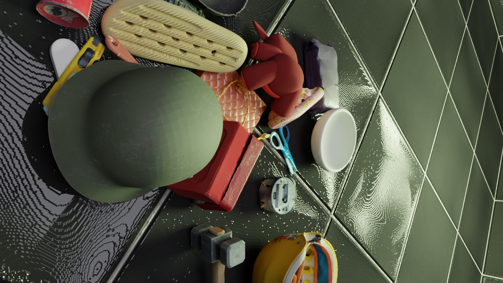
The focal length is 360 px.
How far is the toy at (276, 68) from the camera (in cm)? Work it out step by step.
Edges: (279, 33), (279, 116)
Actual size across the view ≈ 18.5 cm
Apparent size = 116 - 33 = 83 px
Depth = focal length · actual size / apparent size = 360 · 18.5 / 83 = 80.2 cm
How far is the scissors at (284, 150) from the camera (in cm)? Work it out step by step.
Edges: (282, 126), (291, 175)
Actual size across the view ≈ 12.6 cm
Apparent size = √((291 - 282)² + (175 - 126)²) = 50 px
Depth = focal length · actual size / apparent size = 360 · 12.6 / 50 = 90.7 cm
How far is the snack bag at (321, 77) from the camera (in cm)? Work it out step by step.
Edges: (314, 38), (317, 114)
Actual size across the view ≈ 20.8 cm
Apparent size = √((317 - 314)² + (114 - 38)²) = 76 px
Depth = focal length · actual size / apparent size = 360 · 20.8 / 76 = 98.5 cm
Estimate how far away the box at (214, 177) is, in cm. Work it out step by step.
Edges: (254, 136), (196, 204)
Actual size across the view ≈ 17.1 cm
Apparent size = √((254 - 196)² + (204 - 136)²) = 89 px
Depth = focal length · actual size / apparent size = 360 · 17.1 / 89 = 69.2 cm
